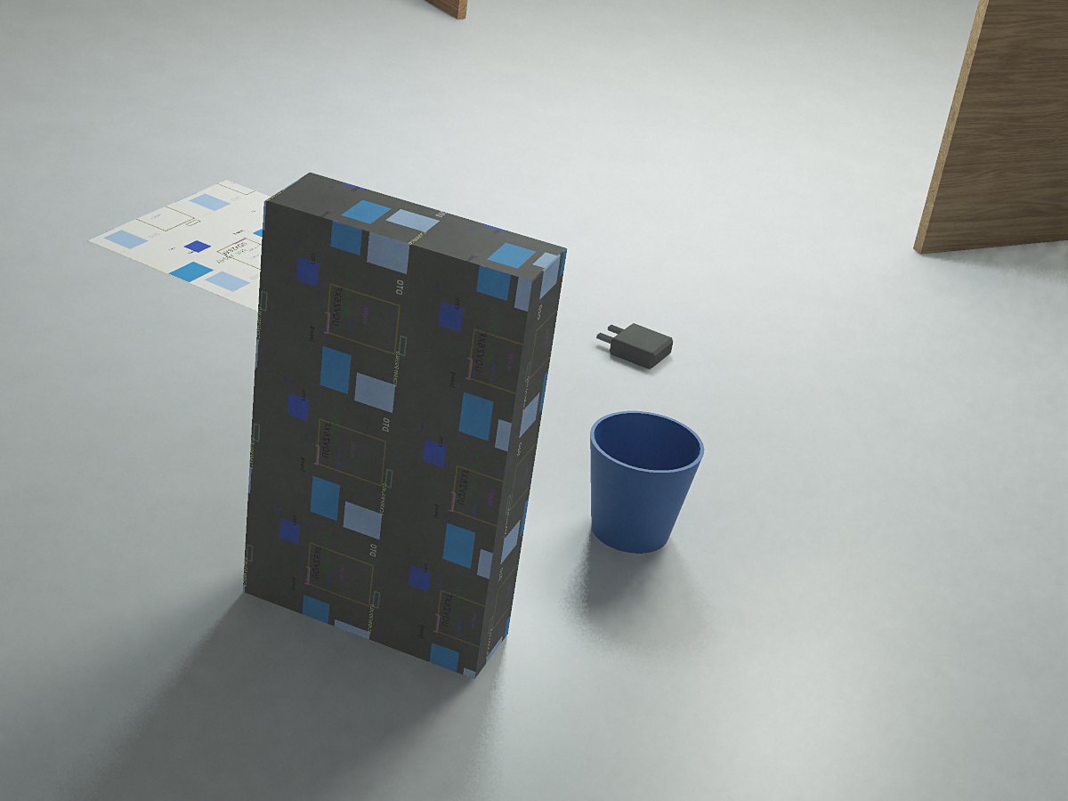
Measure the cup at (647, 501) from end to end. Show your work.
Physical span ≈ 11.0 cm
Opposite edges: (647, 412), (647, 552)
Apparent span = 552 − 412 = 140 px
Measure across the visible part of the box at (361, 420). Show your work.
Physical span ≈ 19.0 cm
Opposite edges: (253, 404), (535, 447)
Apparent span = √((535 − 253)² + (447 − 404)²) = 285 px
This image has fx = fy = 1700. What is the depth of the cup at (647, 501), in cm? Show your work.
Depth = focal length × physical span / apparent span = 1700 × 11.0 / 140 = 133.6 cm
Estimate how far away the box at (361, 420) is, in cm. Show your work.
Depth = focal length × physical span / apparent span = 1700 × 19.0 / 285 = 113.3 cm
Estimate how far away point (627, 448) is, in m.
1.341
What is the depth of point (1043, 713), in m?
1.207
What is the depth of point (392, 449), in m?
1.099
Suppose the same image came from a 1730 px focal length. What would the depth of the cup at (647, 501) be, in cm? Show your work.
Depth = focal length × physical span / apparent span = 1730 × 11.0 / 140 = 135.9 cm
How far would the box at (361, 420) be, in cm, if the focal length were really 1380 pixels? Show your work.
Depth = focal length × physical span / apparent span = 1380 × 19.0 / 285 = 92.0 cm
